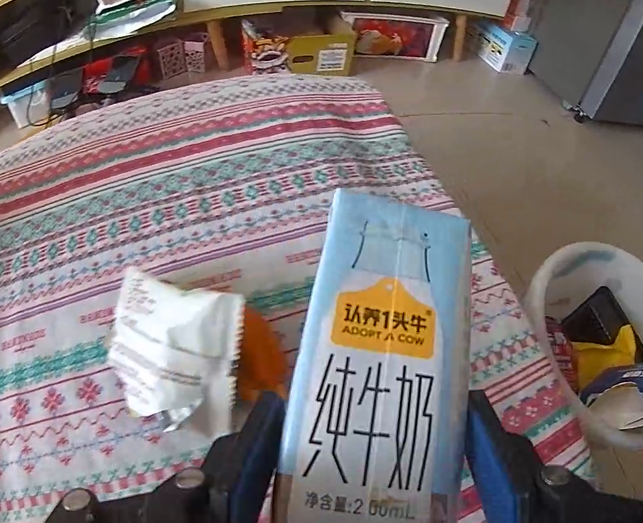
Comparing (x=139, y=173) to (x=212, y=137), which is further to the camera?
(x=212, y=137)

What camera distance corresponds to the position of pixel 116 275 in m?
0.242

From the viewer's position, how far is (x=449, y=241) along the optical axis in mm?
121

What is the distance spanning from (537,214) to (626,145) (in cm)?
71.2

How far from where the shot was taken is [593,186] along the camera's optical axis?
86.3 cm

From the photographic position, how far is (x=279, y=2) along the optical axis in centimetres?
85.7

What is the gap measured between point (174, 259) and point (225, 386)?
4.20 inches

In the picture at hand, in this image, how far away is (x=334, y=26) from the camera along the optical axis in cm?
104.9

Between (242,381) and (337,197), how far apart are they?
0.384 feet

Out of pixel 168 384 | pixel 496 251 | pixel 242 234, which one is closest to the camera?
pixel 168 384

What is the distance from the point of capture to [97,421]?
0.185m

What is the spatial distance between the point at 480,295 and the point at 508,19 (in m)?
1.299

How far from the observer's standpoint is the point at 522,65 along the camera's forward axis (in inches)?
46.28

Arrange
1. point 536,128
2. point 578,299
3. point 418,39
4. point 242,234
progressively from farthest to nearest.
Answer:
point 418,39 → point 536,128 → point 578,299 → point 242,234

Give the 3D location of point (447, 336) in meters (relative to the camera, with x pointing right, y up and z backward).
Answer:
(0.034, -0.020, -0.103)

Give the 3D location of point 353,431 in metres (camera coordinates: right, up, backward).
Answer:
(0.007, -0.040, -0.088)

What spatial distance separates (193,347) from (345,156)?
0.668ft

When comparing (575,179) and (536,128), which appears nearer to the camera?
(575,179)

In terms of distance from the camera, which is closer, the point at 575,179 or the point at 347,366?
the point at 347,366

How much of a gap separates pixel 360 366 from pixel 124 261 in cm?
21.0

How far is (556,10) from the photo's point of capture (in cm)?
97.1

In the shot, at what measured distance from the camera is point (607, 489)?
1.405 ft

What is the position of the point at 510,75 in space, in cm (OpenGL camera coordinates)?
(64.2, 68.1, -119.2)
